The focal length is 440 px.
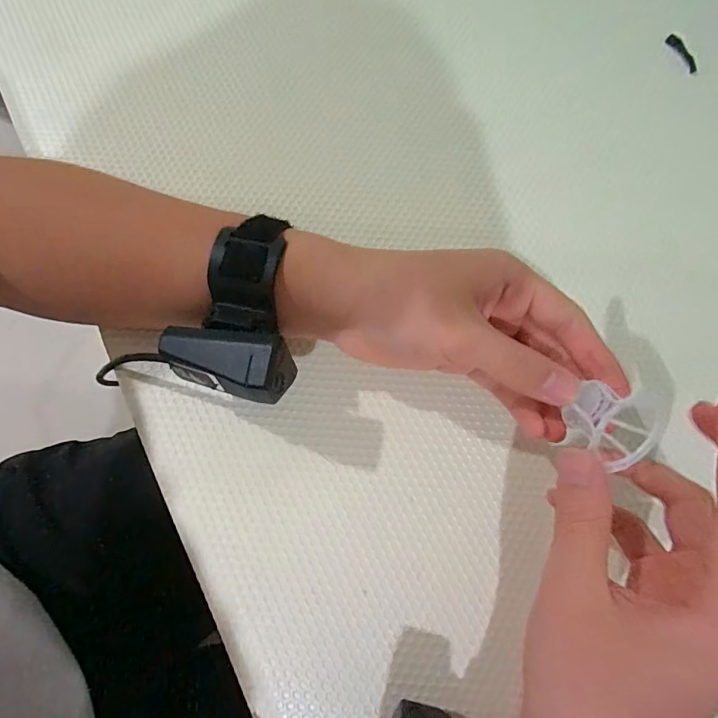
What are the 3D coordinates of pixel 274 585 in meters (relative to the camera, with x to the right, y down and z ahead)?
(-0.050, 0.134, 0.259)

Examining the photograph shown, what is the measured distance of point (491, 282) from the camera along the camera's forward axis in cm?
22.9

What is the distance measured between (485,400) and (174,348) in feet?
0.63

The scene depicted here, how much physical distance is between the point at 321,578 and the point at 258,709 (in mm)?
75

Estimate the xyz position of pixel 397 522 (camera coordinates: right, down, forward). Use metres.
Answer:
(0.024, 0.101, 0.270)

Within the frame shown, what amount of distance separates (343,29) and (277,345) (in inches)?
13.25

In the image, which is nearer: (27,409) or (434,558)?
(434,558)

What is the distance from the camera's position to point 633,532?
0.731 ft

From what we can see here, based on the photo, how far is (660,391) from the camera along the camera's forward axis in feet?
0.95

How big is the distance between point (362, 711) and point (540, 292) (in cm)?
24.6

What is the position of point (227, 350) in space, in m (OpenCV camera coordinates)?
(-0.068, -0.004, 0.228)

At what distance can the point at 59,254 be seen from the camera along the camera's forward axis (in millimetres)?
245

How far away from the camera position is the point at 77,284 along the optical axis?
0.837 ft

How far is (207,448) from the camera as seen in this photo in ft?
0.91

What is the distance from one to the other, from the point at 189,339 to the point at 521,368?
17.1cm

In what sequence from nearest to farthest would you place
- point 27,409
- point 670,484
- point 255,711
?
point 670,484
point 255,711
point 27,409

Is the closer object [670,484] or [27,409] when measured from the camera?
[670,484]

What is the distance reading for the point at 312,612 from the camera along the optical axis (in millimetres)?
255

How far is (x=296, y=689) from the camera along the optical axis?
24.5 cm

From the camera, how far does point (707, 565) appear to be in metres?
0.16

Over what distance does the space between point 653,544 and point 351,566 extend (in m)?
0.16

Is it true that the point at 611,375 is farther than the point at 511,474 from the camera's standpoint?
No

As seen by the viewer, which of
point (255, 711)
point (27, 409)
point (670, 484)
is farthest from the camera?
point (27, 409)
